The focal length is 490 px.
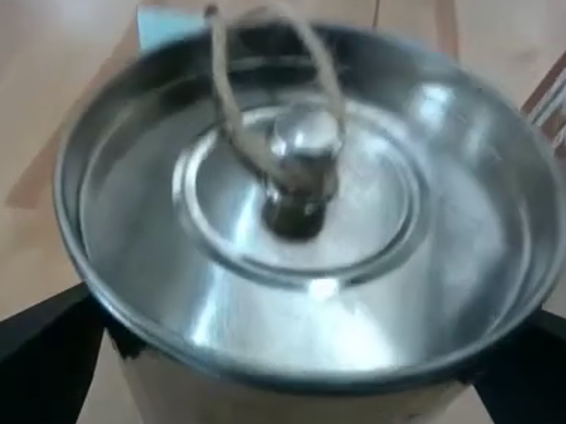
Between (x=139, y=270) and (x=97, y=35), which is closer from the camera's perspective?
(x=139, y=270)

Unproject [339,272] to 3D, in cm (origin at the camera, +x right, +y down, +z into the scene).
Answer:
(0.9, 1.0, 8.2)

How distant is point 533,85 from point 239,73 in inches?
6.68

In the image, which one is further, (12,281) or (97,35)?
(97,35)

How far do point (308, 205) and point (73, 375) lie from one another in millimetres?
54

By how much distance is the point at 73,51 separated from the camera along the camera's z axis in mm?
234

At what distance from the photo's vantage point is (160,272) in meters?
0.080

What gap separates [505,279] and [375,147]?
34mm

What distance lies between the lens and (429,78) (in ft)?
0.329

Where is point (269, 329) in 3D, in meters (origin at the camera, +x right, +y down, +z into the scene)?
(-0.002, 0.019, 0.076)

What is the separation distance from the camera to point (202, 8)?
10.60 inches

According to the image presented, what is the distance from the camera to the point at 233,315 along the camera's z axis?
7.7cm

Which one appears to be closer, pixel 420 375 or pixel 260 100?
pixel 420 375

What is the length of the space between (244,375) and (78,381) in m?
0.044

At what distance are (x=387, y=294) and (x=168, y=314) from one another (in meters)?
0.036

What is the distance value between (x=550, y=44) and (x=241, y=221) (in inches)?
8.99

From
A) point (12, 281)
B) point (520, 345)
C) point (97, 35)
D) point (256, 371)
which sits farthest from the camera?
point (97, 35)

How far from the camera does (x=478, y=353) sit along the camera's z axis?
68mm

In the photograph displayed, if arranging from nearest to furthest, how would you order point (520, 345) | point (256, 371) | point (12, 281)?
1. point (256, 371)
2. point (520, 345)
3. point (12, 281)

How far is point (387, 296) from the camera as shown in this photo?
0.265 ft

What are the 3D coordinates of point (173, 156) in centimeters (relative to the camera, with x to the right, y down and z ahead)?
(-2.2, -1.1, 9.4)

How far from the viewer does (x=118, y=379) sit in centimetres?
12.2

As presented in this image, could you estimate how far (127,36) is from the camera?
246mm
